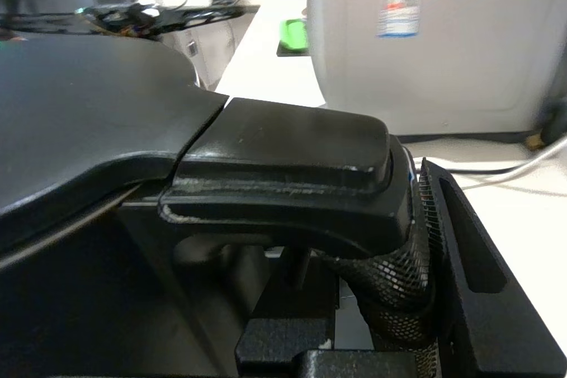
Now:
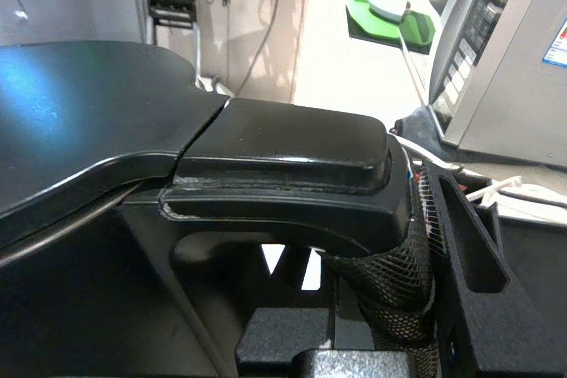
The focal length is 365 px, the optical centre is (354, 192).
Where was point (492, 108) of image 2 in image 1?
[358, 91]
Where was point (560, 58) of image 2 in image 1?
[402, 28]
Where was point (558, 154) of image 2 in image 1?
[452, 121]
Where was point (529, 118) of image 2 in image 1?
[401, 92]
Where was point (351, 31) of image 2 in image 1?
[280, 50]
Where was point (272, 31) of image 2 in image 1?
hidden
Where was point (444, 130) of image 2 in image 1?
hidden
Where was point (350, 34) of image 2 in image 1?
[279, 53]
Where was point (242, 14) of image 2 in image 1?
[213, 58]
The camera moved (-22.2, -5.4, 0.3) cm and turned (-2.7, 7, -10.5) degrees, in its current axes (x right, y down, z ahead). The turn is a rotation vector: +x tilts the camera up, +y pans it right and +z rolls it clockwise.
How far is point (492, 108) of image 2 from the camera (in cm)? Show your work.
Match in image 1: (358, 91)
Lens distortion: small
Without the rotation = (358, 91) rotated by (2.7, -7, 10.5) degrees = (334, 70)
Parallax in x = 334 − 492 = -158 px
Pixels from centre = 334 − 354 = -20 px
Depth = (focal length × move right − pixels from centre × move ahead) / parallax = (365 × (-22.2) − (-20) × 0.3) / (-158) = (-8103 − (-6)) / (-158) = -8097 / (-158) = 51.2 cm
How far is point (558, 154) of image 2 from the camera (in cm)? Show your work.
Match in image 1: (452, 121)
Lens distortion: small
Without the rotation = (452, 121) rotated by (2.7, -7, 10.5) degrees = (419, 120)
Parallax in x = 419 − 558 = -139 px
Pixels from centre = 419 − 354 = 65 px
Depth = (focal length × move right − pixels from centre × move ahead) / parallax = (365 × (-22.2) − 65 × 0.3) / (-139) = (-8103 − 19.5) / (-139) = -8122.5 / (-139) = 58.4 cm
